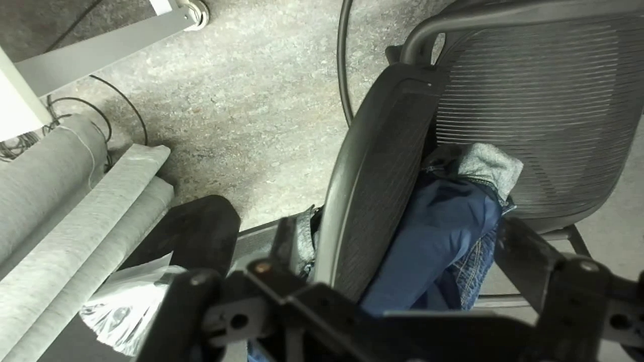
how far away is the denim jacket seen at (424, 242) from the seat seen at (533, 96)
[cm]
~54.7 cm

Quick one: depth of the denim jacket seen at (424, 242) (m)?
~0.442 m

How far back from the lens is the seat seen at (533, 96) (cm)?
~79.5 cm

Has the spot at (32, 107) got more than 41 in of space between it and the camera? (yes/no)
no

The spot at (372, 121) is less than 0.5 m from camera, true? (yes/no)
yes

